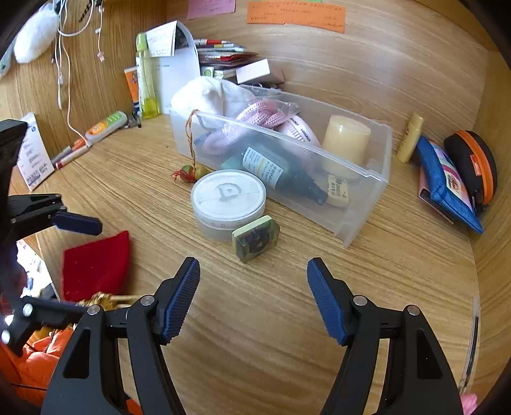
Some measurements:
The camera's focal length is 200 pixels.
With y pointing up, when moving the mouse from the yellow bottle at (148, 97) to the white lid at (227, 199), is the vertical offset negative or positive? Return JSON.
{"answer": "negative"}

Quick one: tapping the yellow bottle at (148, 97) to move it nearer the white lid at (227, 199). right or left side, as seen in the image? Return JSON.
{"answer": "left"}

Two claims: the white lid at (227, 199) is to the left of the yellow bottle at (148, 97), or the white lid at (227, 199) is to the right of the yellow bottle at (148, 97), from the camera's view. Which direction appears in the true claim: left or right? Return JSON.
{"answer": "right"}

